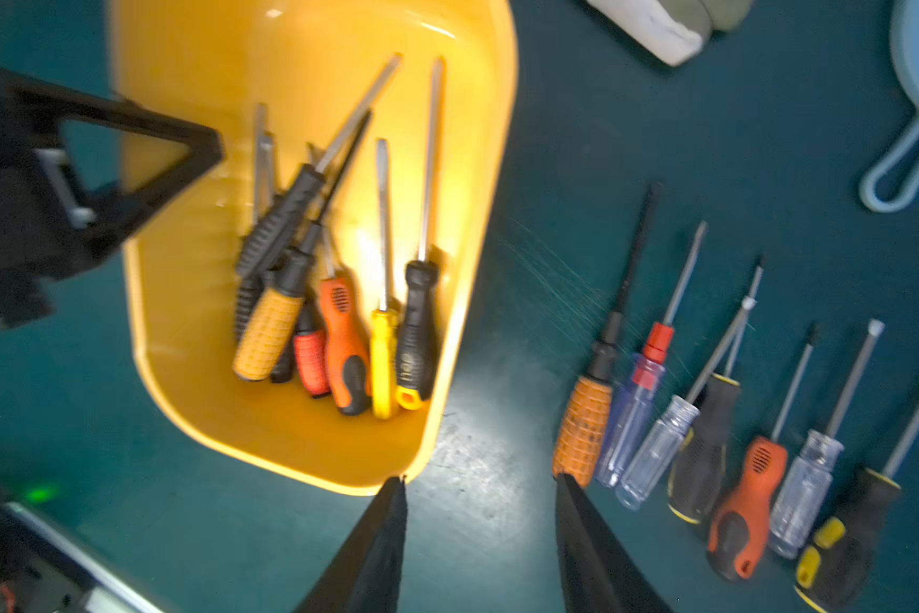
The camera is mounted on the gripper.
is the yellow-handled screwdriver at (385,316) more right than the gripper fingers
nope
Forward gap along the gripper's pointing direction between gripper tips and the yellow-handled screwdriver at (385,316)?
13.2 centimeters forward.
